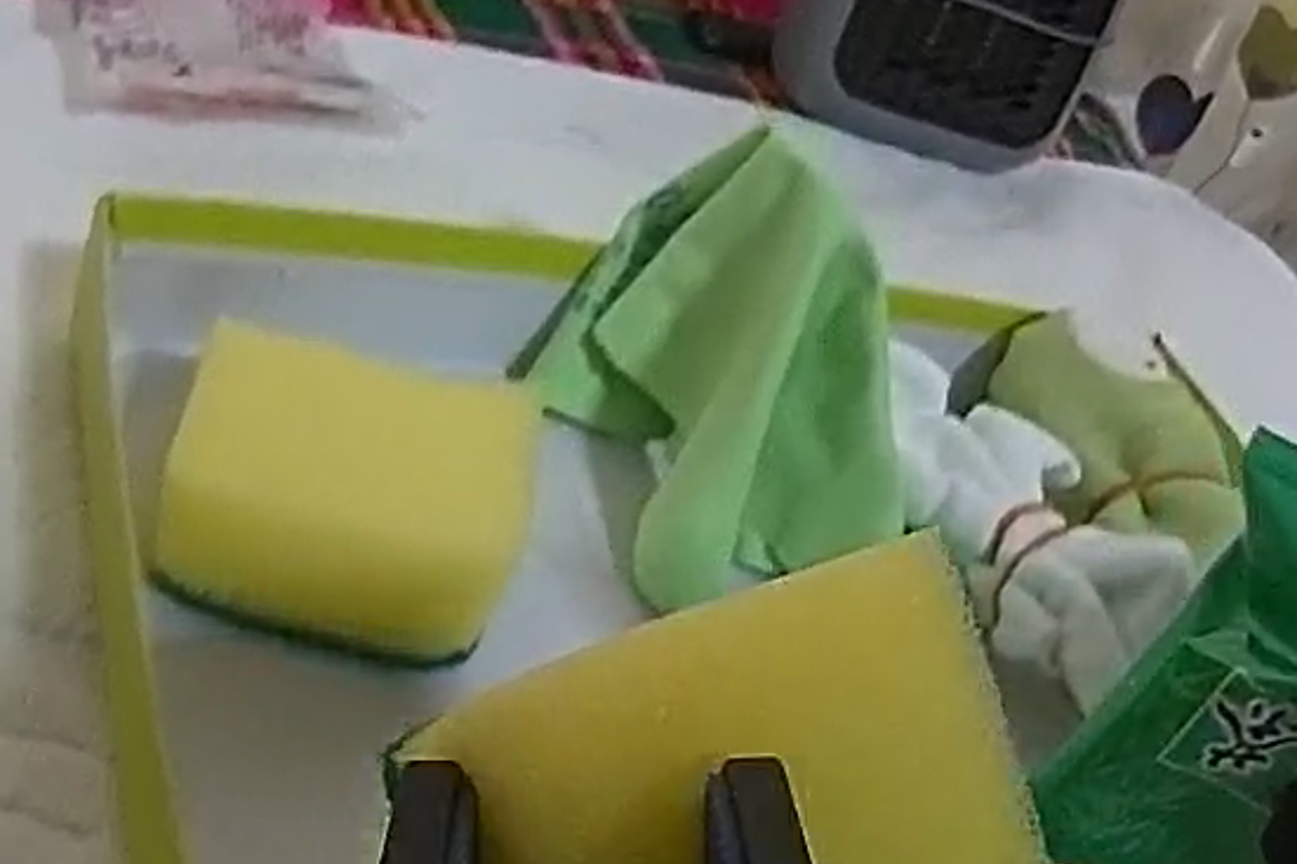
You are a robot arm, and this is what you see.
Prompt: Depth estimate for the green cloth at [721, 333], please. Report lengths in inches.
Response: About 10.8 in

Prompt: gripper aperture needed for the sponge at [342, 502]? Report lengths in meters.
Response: About 0.057 m

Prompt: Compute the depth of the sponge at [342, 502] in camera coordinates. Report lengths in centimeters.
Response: About 21.9 cm

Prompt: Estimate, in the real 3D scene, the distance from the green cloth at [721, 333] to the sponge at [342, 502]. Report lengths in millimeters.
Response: About 88 mm

